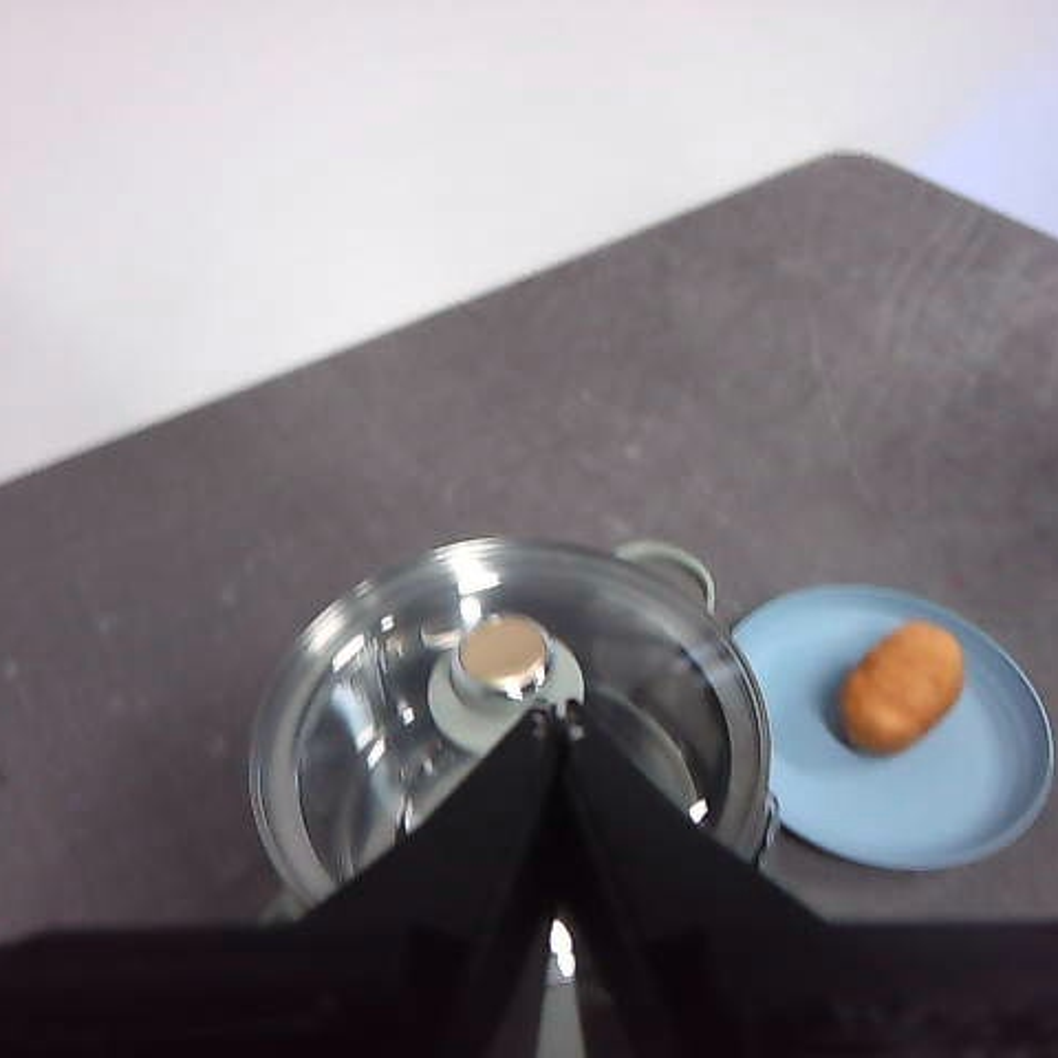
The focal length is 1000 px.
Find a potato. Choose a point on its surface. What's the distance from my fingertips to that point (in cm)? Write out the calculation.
Where the fingertips would meet: at (555, 732), depth ≈ 13.3 cm
Potato: at (904, 684), depth ≈ 57.7 cm
Ahead = object depth - fingertip depth = 57.7 - 13.3 = 44.4 cm
Right of the fingertips ≈ 20.0 cm
Down from the fingertips ≈ 6.2 cm
Straight-line distance = sqrt(ahead^2 + right^2 + down^2) = sqrt(44.4^2 + 20.0^2 + 6.2^2) = 49.1 cm
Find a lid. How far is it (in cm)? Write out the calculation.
Location: (404, 682)
Edge pixels: (255, 734), (752, 682)
Size in pixels = sqrt((752 - 255)^2 + (734 - 682)^2) = 500 px
Actual size ≈ 23.8 cm
Depth = focal length * actual size / size in pixels = 1000 * 23.8 / 500 = 47.6 cm
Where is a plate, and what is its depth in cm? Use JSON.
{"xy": [944, 803], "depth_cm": 57.7}
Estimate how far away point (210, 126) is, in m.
0.743
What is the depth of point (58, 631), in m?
0.698
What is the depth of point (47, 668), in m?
0.676
